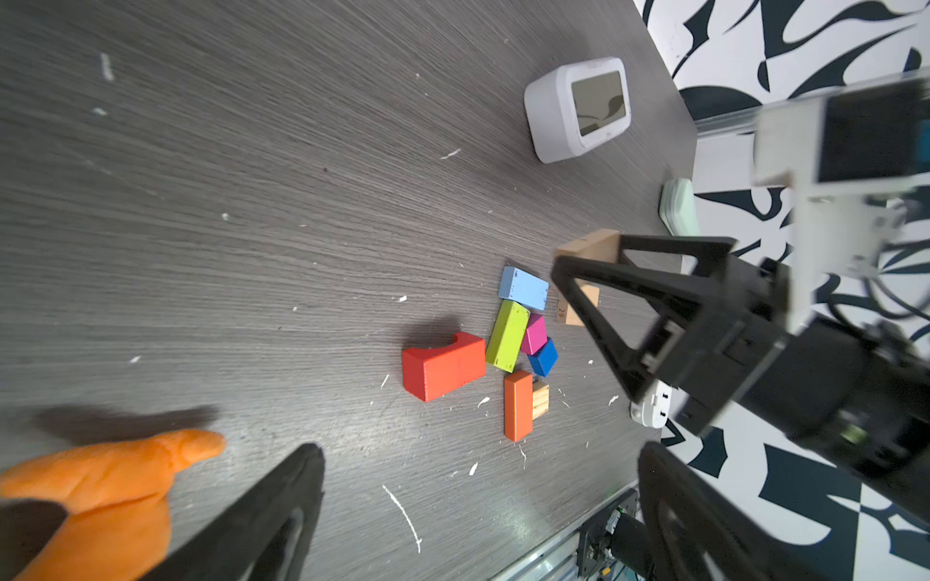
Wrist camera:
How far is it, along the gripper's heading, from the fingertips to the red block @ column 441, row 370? 0.121 metres
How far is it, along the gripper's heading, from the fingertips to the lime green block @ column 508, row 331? 0.192 metres
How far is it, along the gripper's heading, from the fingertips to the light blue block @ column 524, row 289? 0.218 metres
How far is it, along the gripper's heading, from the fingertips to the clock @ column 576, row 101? 0.272 metres
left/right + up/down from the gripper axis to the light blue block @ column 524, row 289 Right by 0.052 metres and down by 0.065 metres
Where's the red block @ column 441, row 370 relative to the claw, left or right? Left
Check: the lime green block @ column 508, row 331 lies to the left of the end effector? No
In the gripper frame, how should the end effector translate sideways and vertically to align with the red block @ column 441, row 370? Left by 0.023 metres and down by 0.073 metres
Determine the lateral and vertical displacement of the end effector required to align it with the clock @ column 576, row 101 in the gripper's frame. Right by 0.097 metres and up by 0.089 metres
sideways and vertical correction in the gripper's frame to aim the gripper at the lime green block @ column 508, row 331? Right by 0.035 metres and down by 0.093 metres
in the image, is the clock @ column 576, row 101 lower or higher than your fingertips Higher
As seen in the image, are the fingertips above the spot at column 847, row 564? Yes
